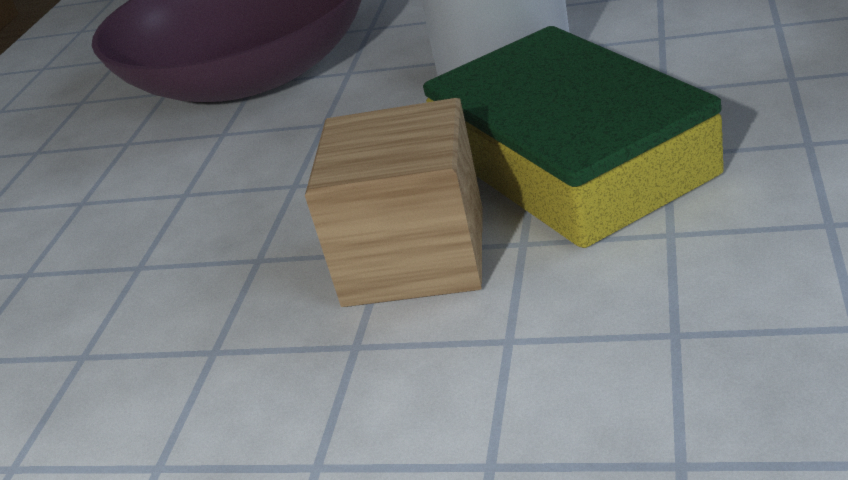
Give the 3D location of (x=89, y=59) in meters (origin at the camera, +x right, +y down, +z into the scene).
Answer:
(-0.210, -0.113, 0.625)

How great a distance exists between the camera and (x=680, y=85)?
38.1 centimetres

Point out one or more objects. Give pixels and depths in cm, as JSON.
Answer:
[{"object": "sponge", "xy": [583, 132], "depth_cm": 36.7}, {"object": "cube", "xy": [397, 204], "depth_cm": 33.8}]

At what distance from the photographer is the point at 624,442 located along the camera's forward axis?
289 mm

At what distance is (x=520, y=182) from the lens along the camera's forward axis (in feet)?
1.26

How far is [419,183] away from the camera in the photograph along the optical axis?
13.08 inches

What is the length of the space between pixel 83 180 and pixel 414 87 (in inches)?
6.71

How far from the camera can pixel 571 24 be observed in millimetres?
524

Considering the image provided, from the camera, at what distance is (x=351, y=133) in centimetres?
36.4

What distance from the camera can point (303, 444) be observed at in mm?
315

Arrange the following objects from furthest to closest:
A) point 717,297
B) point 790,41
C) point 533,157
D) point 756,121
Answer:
point 790,41
point 756,121
point 533,157
point 717,297

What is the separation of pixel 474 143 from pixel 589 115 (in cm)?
5.1

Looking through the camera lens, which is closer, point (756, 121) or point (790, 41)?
point (756, 121)

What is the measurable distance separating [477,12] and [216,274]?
16.3 centimetres

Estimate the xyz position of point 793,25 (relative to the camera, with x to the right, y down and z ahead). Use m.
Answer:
(0.175, -0.102, 0.473)

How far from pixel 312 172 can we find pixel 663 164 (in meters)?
0.13

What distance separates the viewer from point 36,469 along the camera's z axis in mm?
330
